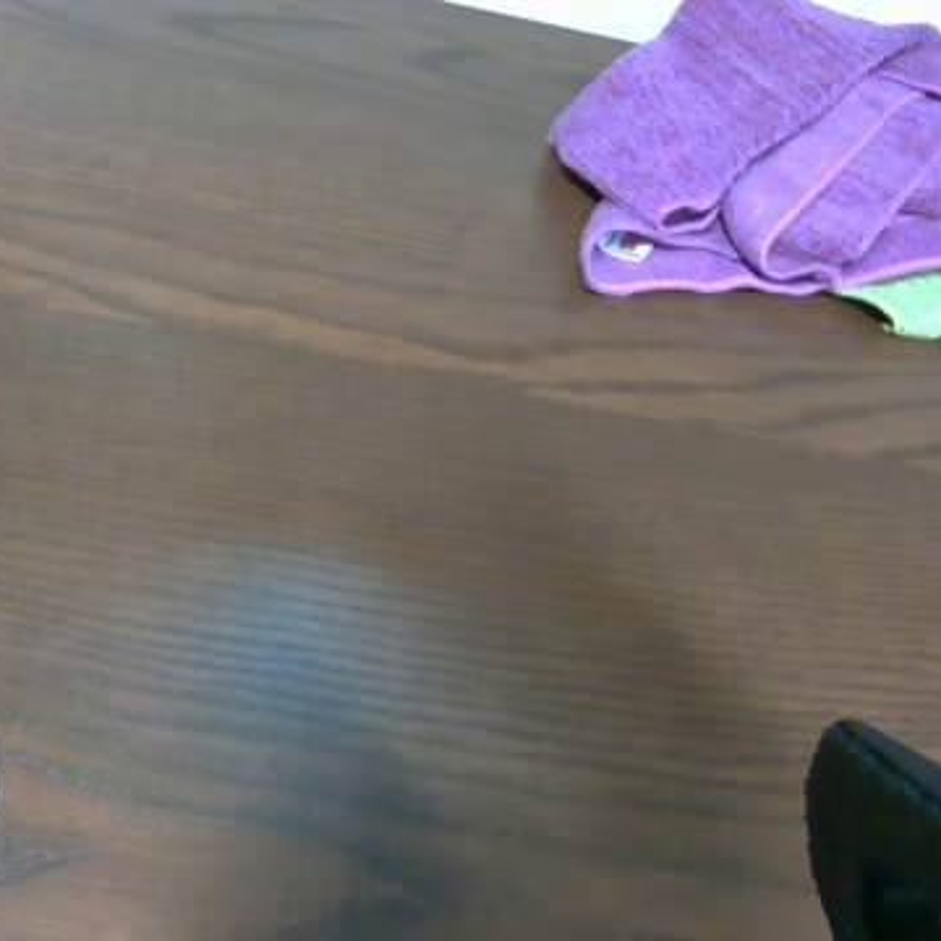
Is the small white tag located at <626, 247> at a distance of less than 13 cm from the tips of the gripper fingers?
No
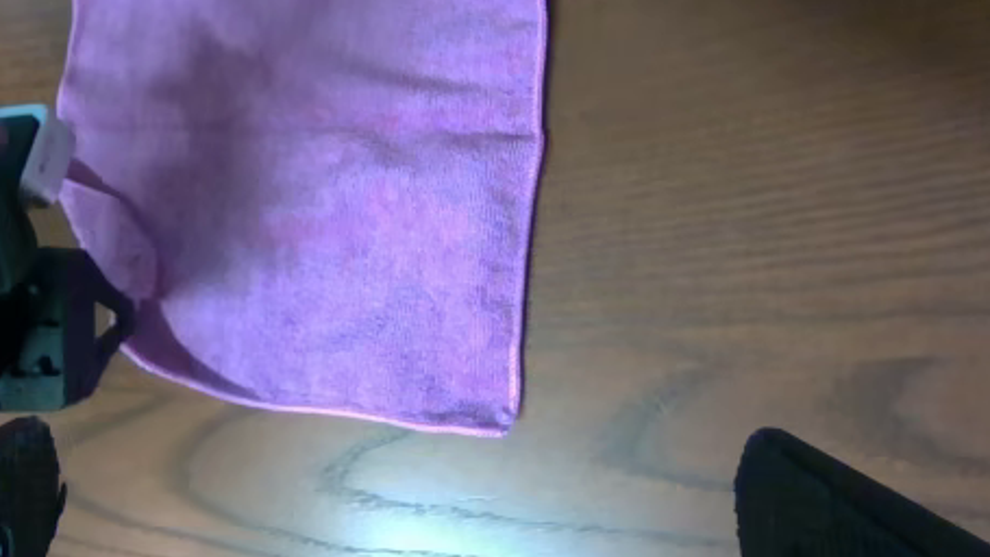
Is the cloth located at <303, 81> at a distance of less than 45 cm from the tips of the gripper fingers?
Yes
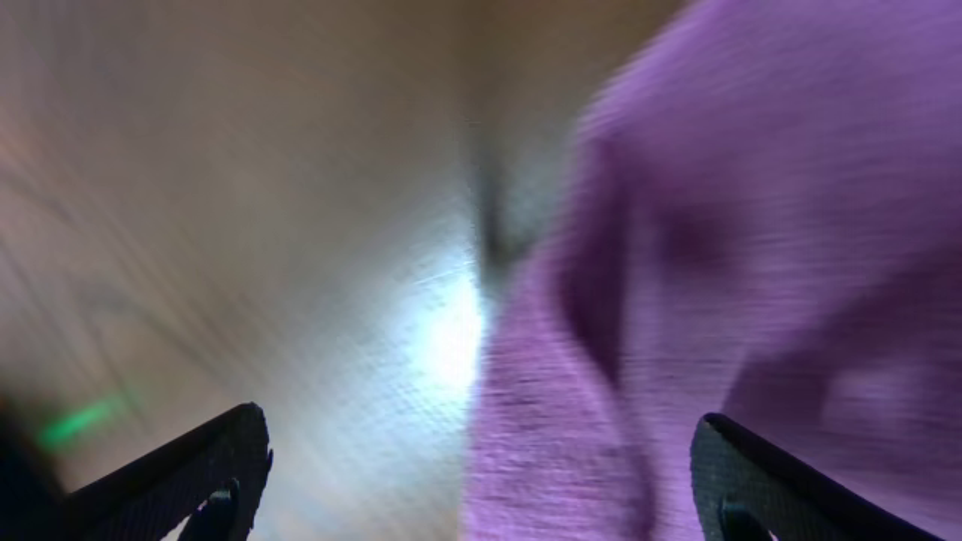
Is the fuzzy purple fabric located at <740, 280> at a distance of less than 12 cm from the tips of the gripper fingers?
Yes
